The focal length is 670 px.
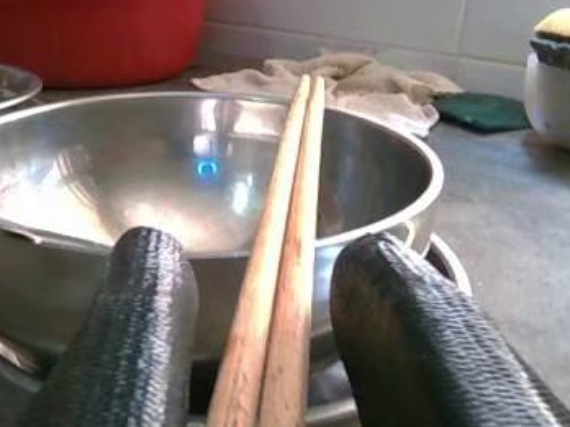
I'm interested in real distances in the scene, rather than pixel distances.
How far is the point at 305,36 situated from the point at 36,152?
0.51 metres

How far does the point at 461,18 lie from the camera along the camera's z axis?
599 millimetres

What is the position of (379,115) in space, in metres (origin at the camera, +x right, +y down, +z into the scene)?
(0.071, -0.075, 0.519)

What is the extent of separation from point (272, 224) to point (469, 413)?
8.5 cm

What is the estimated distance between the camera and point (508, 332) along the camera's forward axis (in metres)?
0.25

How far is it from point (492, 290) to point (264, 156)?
10.8 cm

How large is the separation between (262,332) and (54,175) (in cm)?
15.9

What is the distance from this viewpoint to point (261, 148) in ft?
0.81

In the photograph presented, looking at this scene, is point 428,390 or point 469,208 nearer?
point 428,390

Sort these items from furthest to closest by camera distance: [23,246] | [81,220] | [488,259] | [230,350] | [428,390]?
[488,259]
[81,220]
[23,246]
[230,350]
[428,390]

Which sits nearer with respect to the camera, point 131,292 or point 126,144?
point 131,292

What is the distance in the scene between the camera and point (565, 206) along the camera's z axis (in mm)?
373

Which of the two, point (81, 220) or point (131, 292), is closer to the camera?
point (131, 292)

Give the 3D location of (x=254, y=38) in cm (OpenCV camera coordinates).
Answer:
(-3.5, -19.6, 74.2)

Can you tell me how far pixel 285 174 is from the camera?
0.17 metres

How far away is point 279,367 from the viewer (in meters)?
0.09

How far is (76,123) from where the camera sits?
238 mm

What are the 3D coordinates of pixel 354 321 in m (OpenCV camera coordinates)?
(0.010, 0.016, 0.099)

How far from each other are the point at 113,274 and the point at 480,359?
48mm

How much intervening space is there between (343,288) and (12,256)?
0.08m

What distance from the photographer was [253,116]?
249mm

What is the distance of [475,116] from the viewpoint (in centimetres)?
51.7

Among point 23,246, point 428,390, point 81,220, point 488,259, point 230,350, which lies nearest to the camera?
point 428,390
